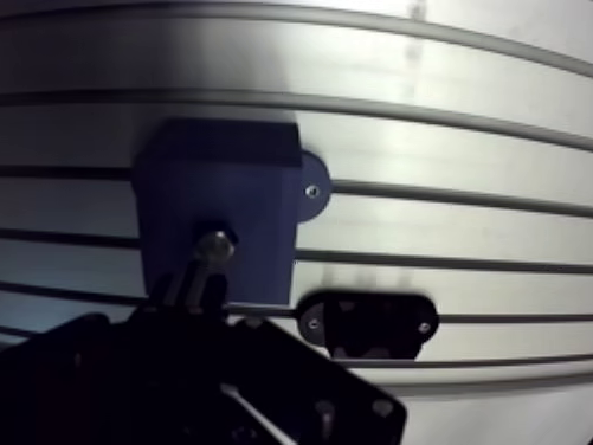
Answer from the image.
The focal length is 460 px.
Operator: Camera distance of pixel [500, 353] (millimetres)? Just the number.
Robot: 347
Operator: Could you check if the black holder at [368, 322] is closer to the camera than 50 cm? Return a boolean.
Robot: True
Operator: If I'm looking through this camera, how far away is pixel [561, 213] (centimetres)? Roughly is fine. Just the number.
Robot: 29
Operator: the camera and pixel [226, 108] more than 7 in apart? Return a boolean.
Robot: True
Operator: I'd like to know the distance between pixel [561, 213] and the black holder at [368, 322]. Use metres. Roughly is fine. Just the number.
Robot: 0.16
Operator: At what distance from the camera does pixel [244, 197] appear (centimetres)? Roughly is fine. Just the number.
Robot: 20
